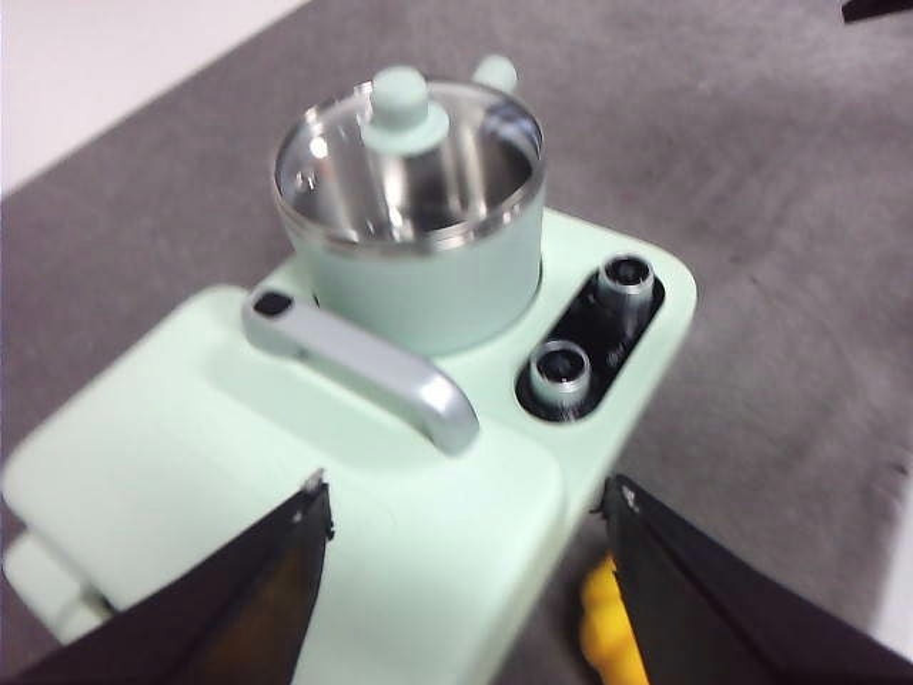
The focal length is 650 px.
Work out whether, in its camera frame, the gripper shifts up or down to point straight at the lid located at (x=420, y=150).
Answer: up
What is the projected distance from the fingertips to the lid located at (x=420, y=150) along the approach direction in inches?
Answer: 10.3 inches
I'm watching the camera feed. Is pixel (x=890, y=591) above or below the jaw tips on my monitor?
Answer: below
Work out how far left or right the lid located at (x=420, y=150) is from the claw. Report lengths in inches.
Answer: 1.0 inches left
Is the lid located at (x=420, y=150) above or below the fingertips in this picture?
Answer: above
